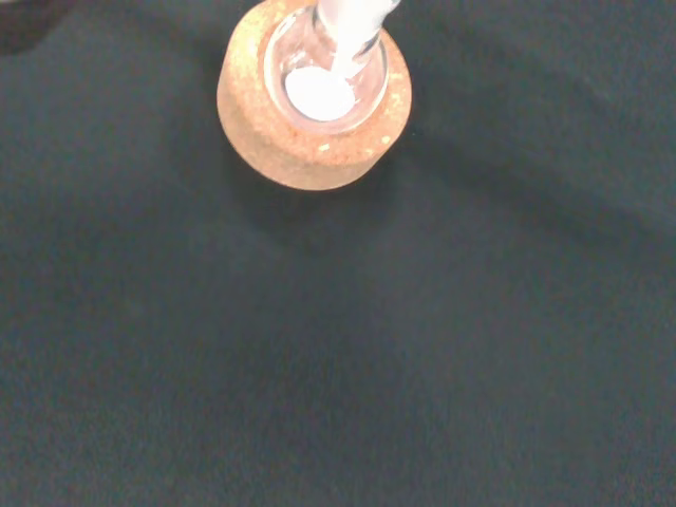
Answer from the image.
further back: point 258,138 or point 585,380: Point 585,380.
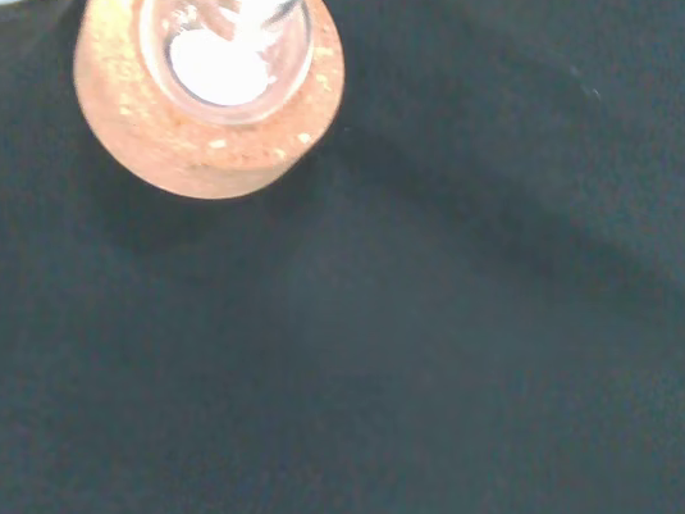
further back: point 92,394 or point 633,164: Point 633,164.
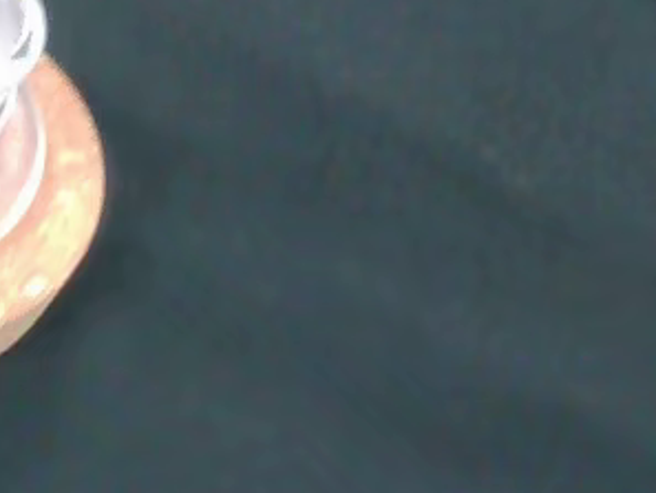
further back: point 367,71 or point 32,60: Point 367,71.
